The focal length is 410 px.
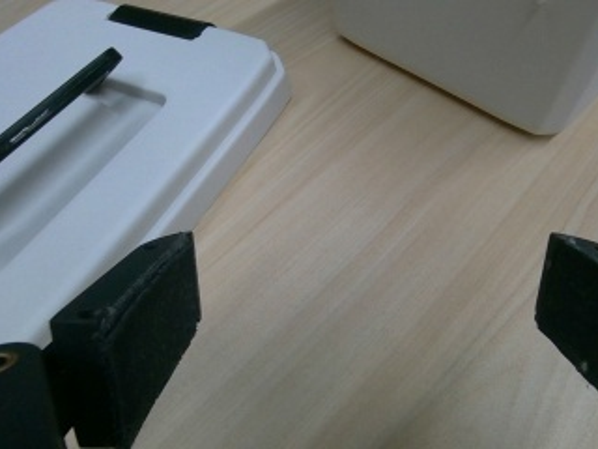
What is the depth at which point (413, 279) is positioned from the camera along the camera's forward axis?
0.170 m

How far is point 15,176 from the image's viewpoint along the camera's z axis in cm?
20.0

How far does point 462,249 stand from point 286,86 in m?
0.134

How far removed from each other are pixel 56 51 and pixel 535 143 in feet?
0.895

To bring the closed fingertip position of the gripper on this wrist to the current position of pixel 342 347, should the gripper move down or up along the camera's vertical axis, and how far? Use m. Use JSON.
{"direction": "down", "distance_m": 0.041}

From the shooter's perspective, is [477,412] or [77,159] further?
[77,159]

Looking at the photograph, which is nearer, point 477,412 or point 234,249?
point 477,412

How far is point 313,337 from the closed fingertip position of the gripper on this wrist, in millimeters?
64

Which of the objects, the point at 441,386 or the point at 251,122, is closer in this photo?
the point at 441,386

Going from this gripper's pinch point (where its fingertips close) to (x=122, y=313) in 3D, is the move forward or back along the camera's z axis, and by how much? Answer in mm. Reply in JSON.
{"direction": "back", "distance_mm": 43}

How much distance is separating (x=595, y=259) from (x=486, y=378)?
0.089 metres

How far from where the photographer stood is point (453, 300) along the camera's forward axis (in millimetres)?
163

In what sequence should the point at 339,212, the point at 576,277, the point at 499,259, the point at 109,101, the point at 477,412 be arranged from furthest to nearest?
the point at 109,101 > the point at 339,212 > the point at 499,259 > the point at 477,412 > the point at 576,277

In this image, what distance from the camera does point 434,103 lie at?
0.225 metres

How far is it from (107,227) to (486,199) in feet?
0.552

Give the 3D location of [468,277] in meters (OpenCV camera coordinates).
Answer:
(0.072, 0.023, 0.167)

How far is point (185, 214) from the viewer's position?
0.621 feet

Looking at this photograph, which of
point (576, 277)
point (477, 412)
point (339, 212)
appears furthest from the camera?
point (339, 212)

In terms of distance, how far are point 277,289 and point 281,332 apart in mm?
19

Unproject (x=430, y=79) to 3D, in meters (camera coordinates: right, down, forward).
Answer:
(0.074, -0.082, 0.222)

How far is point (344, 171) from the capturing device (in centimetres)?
20.6

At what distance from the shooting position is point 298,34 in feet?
0.909

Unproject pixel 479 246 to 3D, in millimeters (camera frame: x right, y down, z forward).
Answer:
(80, 10, 174)

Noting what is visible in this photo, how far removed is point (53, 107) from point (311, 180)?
11.6cm

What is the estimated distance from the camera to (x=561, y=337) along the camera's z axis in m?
0.082

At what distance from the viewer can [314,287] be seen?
0.174 m

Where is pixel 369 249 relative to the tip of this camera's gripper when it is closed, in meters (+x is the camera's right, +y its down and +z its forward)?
(0.012, 0.004, 0.068)
